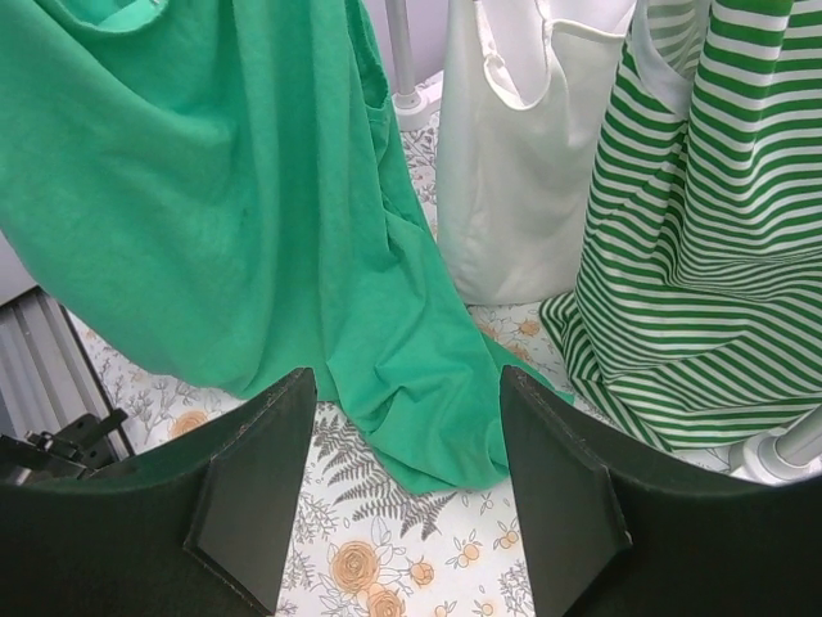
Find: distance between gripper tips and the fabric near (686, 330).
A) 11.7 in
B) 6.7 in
A
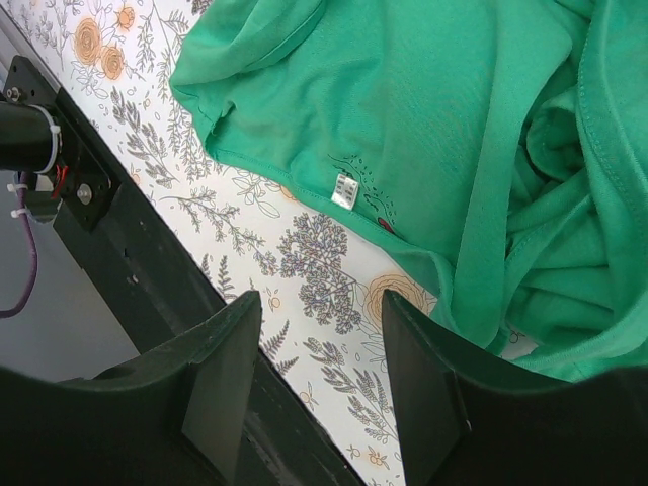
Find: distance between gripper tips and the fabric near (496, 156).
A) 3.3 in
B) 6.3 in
A
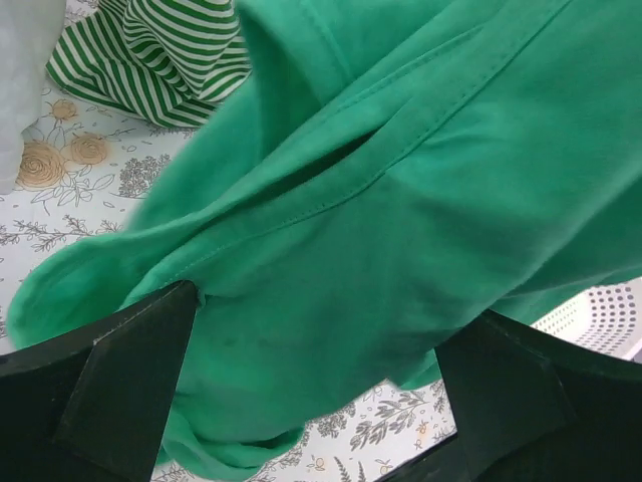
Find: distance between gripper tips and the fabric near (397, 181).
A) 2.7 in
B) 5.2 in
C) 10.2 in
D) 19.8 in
A
